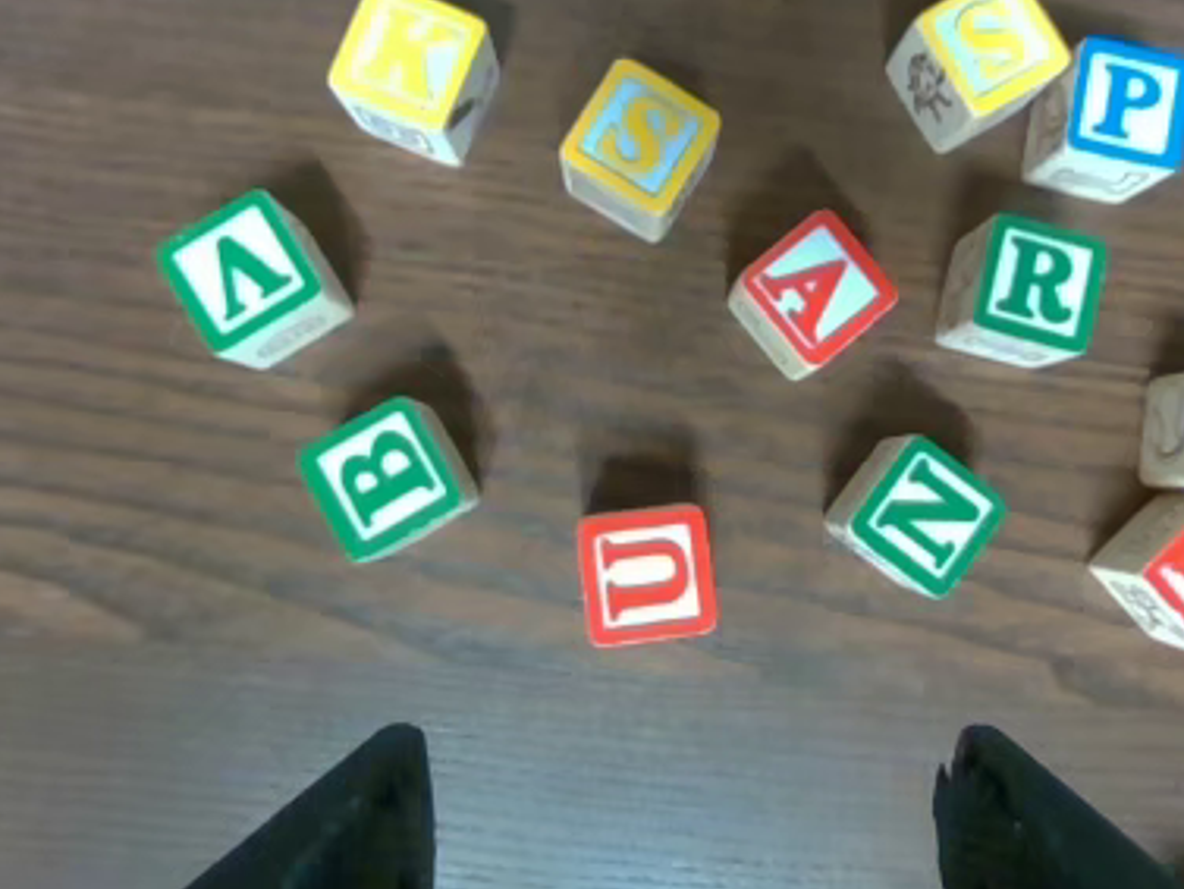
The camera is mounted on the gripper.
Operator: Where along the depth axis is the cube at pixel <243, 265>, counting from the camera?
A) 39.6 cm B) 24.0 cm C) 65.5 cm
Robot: B
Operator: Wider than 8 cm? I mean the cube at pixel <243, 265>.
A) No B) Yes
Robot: A
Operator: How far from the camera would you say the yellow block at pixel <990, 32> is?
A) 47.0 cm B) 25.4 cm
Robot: B
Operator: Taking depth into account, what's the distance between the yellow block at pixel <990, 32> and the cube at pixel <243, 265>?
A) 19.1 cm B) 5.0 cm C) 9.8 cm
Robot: A
